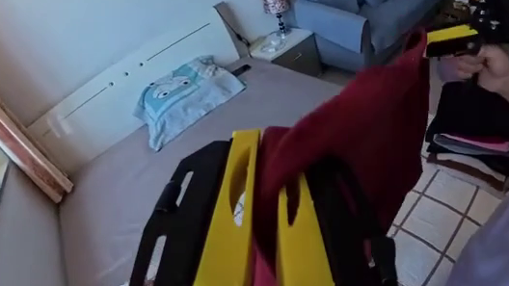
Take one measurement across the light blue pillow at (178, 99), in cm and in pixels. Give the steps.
True size ≈ 77.1 cm
Edge pixels: (146, 123), (222, 68)
Apparent size = √((222 - 146)² + (123 - 68)²) = 94 px
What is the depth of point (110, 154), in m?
2.052
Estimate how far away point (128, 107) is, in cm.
217.5
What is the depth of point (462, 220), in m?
0.809
